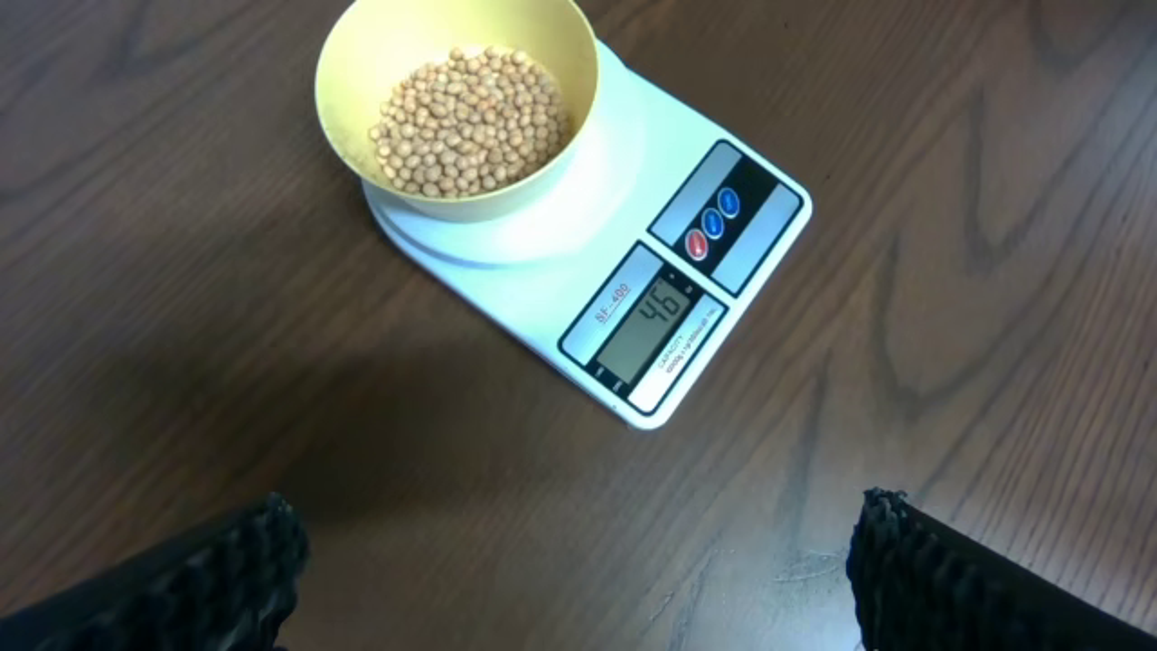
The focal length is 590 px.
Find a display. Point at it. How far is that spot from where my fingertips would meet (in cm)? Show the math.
Where the fingertips would meet: pixel (576, 533), depth: about 9.5 cm
Display: pixel (660, 308), depth: about 28.1 cm
Forward = object depth - fingertip depth = 28.1 - 9.5 = 18.6 cm
Right of the fingertips: about 3.8 cm
Down from the fingertips: about -4.2 cm
Total distance = sqrt(forward^2 + right^2 + down^2) = sqrt(18.6^2 + 3.8^2 + (-4.2)^2) = 19.4 cm
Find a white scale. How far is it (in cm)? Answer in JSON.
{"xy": [617, 272], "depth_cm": 28.3}
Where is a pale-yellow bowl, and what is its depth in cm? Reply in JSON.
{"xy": [395, 35], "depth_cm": 27.1}
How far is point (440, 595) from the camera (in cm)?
25.9
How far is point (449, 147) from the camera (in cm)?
27.1
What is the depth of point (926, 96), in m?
0.339
